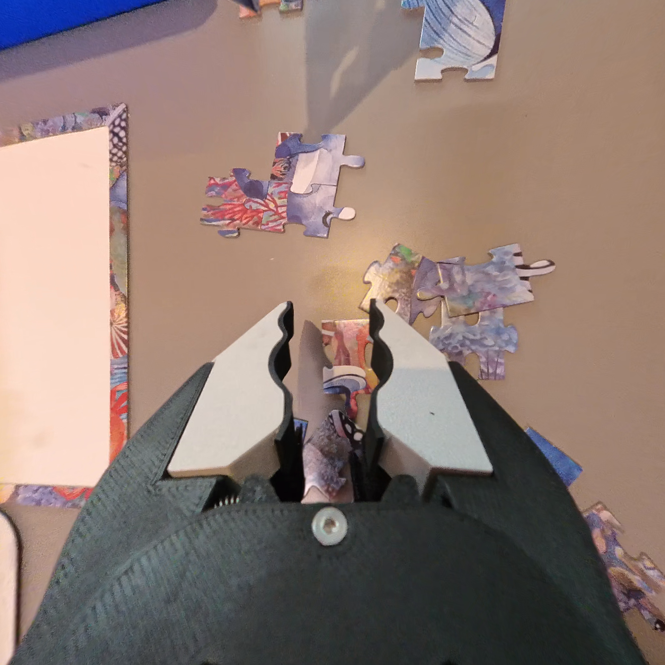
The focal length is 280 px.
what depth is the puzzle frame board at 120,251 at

20.8 centimetres.

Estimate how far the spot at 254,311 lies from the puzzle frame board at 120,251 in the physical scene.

11.6 centimetres.

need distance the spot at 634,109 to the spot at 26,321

42.8 centimetres.

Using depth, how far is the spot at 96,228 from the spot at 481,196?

27.3 centimetres.

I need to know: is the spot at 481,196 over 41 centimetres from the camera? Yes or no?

No.

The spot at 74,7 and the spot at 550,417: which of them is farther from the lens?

The spot at 74,7.

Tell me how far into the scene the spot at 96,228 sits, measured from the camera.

21.3 centimetres.

